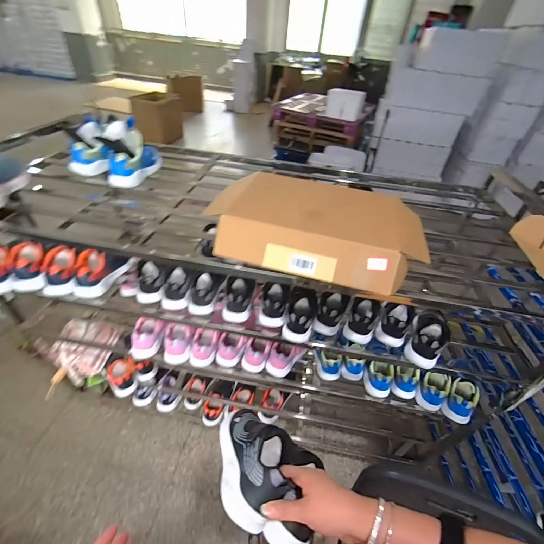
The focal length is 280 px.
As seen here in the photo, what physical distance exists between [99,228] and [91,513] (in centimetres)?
105.9

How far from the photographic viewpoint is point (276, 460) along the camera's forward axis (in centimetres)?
41.4

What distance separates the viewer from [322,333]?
0.72m

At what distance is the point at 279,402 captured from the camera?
3.805 ft

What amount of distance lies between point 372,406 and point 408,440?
0.773ft

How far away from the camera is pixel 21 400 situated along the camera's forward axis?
1223mm

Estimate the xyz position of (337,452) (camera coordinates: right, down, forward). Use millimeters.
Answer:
(292, 798, 1240)

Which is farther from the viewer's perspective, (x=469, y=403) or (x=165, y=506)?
(x=165, y=506)

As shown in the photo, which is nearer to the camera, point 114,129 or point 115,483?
point 114,129

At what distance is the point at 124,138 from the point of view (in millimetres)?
752

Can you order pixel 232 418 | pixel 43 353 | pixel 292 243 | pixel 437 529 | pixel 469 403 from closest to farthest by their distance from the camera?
pixel 437 529
pixel 232 418
pixel 292 243
pixel 469 403
pixel 43 353

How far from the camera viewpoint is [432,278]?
1189 mm

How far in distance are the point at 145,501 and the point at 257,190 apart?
1218mm

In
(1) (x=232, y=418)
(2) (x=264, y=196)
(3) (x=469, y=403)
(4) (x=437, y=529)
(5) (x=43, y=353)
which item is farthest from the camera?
(5) (x=43, y=353)

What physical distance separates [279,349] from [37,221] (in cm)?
92.6

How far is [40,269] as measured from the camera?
27.96 inches

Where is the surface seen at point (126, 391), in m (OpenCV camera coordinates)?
(-0.516, 0.423, 0.992)

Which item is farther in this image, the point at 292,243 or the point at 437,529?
the point at 292,243

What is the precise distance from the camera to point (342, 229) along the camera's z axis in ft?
2.21

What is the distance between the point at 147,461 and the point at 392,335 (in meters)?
1.12

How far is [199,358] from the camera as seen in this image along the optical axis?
883 mm

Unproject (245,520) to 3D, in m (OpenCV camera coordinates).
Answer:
(-0.035, 0.319, 0.359)

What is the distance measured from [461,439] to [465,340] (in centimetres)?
43.5
